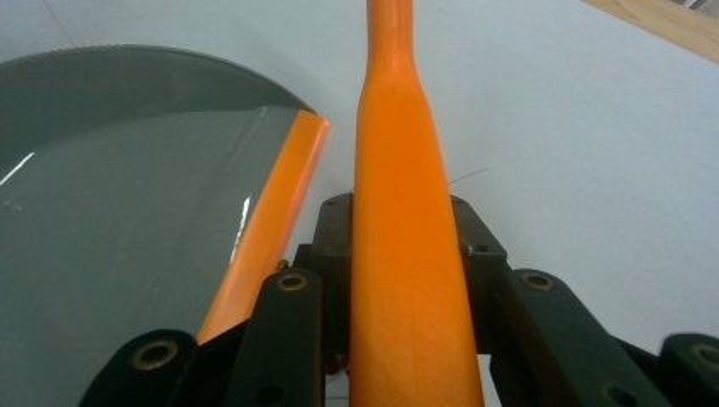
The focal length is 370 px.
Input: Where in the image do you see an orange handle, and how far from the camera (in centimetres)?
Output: x=406, y=236, 8 centimeters
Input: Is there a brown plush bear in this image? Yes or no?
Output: no
